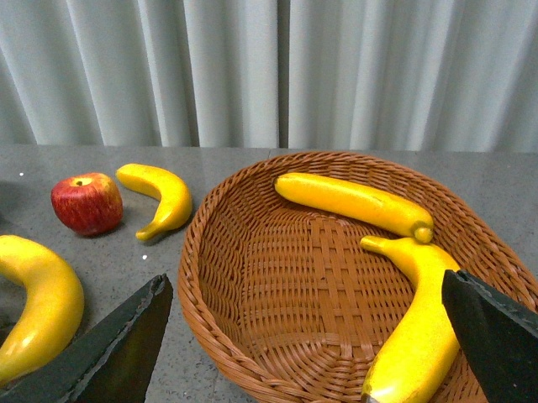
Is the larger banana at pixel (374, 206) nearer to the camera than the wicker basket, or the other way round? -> the wicker basket
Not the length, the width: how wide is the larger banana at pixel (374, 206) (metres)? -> 0.038 m
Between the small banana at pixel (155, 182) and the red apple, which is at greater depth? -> the small banana
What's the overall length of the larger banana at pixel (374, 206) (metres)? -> 0.173 m
